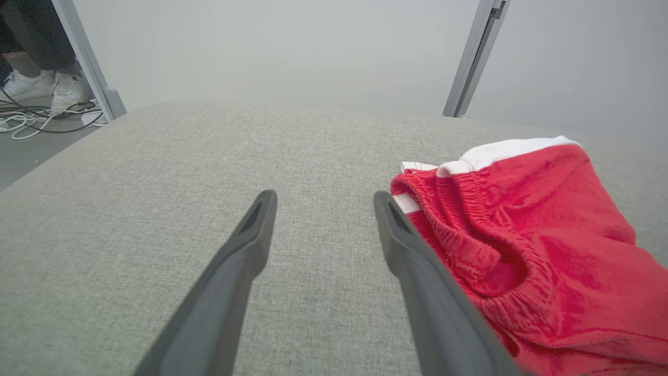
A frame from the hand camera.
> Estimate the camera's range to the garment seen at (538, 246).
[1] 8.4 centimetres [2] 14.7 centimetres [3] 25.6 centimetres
2
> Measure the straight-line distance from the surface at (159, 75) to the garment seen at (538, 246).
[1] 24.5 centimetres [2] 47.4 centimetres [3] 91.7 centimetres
3
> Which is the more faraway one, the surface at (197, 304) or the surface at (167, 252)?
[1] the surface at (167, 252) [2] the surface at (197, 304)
1
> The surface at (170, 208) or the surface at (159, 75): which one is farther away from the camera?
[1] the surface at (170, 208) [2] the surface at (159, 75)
2
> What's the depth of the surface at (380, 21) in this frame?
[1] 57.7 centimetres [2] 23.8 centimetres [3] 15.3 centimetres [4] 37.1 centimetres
1
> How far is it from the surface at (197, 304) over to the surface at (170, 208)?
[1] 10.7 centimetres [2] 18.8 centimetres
2
